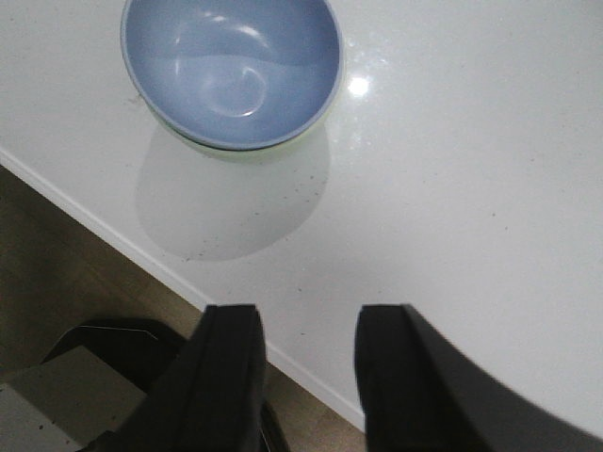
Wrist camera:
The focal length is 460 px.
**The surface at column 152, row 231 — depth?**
0.329 m from the camera.

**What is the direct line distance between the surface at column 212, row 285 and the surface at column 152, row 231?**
Looks like 0.059 m.

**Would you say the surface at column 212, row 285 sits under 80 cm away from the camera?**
Yes.

